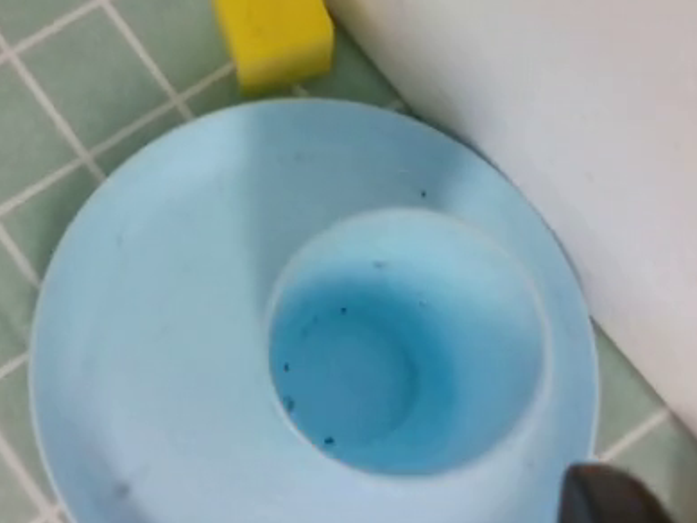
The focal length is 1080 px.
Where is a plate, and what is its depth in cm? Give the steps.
Location: (149, 373)
Endpoints: (29, 378), (597, 378)
Span in pixels = 597 − 29 = 568 px
True span ≈ 19.9 cm
Depth = focal length × true span ÷ span in pixels = 1080 × 19.9 ÷ 568 = 37.8 cm
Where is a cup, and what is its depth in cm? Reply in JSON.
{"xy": [407, 346], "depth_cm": 37.9}
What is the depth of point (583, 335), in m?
0.39
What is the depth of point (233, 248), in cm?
39.9
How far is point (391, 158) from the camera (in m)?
0.41
